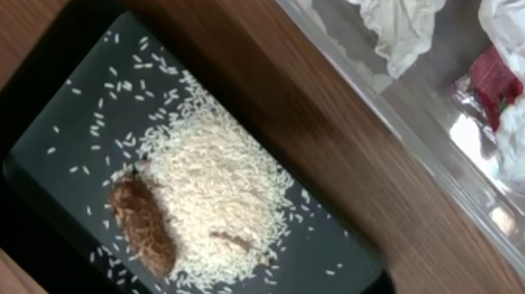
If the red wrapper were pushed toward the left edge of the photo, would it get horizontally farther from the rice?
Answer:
no
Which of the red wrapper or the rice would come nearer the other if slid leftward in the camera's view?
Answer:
the red wrapper
